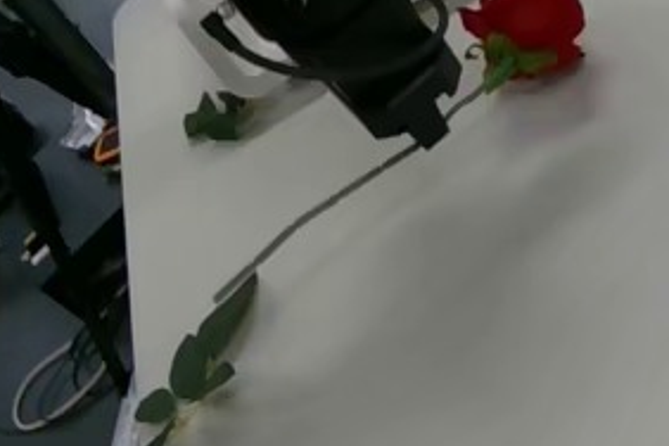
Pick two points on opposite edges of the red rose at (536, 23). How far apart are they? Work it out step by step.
Physical size: about 7.2 cm
Edges: (483, 43), (581, 7)
Size in the image = sqrt((581 - 483)^2 + (43 - 7)^2) = 104 px
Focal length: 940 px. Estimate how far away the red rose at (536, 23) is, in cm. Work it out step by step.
Depth = focal length * physical size / size in the image = 940 * 7.2 / 104 = 65.1 cm
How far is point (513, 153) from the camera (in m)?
0.637
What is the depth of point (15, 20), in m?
1.153
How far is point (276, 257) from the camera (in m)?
0.680
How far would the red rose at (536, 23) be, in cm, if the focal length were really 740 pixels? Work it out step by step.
Depth = focal length * physical size / size in the image = 740 * 7.2 / 104 = 51.2 cm
